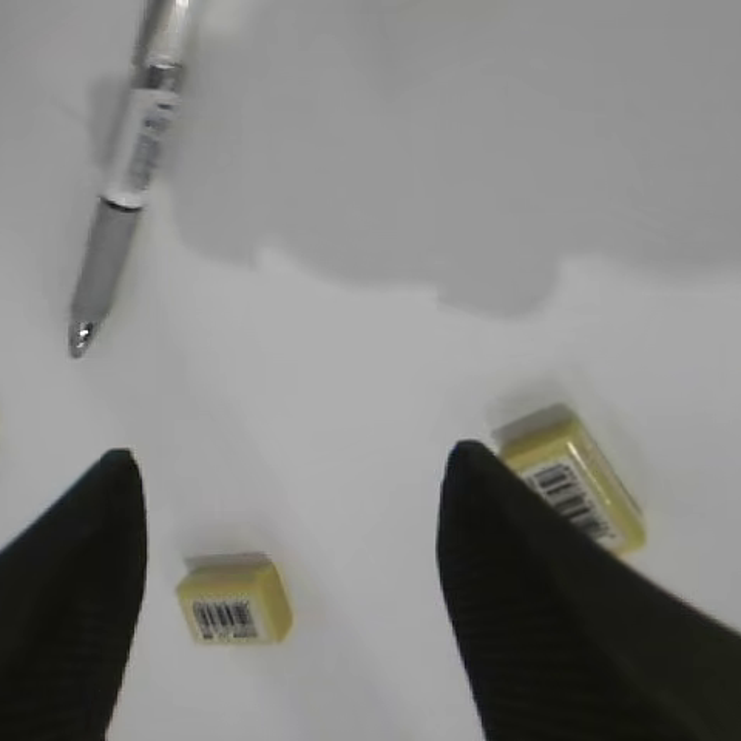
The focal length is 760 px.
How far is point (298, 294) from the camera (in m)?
0.203
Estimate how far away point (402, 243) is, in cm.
18.9
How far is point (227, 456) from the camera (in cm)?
22.9
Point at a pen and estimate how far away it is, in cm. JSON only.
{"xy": [125, 203], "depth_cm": 21.4}
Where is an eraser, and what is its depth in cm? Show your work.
Position in the image: (233, 599)
Endpoints: (178, 598), (289, 598)
Span in pixels = 289 − 178 = 111 px
Physical span ≈ 3.5 cm
Distance = focal length × physical span ÷ span in pixels = 760 × 3.5 ÷ 111 = 24.0 cm
